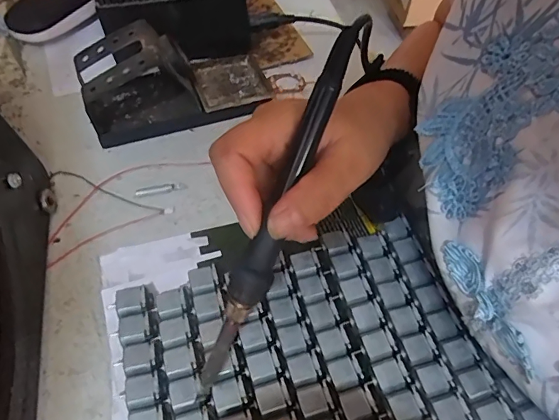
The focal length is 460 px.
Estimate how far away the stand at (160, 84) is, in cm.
41.3
